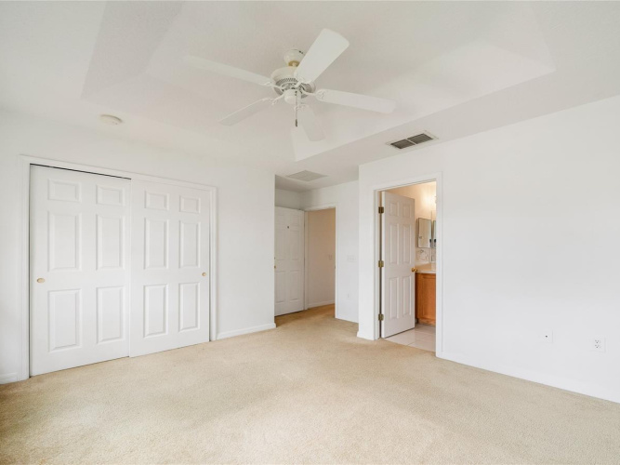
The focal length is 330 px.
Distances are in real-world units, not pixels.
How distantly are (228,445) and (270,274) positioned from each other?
2.94 metres

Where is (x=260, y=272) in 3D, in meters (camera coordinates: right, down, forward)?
(-0.71, 0.57, 4.71)

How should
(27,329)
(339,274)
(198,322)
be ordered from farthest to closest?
(339,274), (198,322), (27,329)

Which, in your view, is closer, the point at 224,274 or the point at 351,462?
the point at 351,462

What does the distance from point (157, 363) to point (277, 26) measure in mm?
3233

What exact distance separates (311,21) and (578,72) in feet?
5.95

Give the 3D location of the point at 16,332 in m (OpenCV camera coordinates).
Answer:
(-2.58, 0.88, 2.91)

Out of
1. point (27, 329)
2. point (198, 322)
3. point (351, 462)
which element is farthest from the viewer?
point (198, 322)

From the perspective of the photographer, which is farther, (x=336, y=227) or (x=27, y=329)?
(x=336, y=227)

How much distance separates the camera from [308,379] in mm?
2911

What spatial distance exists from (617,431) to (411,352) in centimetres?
179

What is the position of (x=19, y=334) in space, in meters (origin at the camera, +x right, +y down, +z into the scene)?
(-2.57, 0.90, 2.92)

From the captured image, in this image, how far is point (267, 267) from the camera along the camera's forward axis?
4794 mm

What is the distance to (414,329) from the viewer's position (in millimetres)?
4711

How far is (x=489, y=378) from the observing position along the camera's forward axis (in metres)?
2.93

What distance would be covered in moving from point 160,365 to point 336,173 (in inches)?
131

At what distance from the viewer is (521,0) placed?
1777 millimetres

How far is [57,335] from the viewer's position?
3134 mm

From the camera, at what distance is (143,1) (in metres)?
1.87

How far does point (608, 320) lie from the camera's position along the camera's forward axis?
250 cm

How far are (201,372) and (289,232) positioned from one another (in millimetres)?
3225

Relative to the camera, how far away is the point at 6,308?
2868 mm

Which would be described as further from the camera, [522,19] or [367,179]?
[367,179]
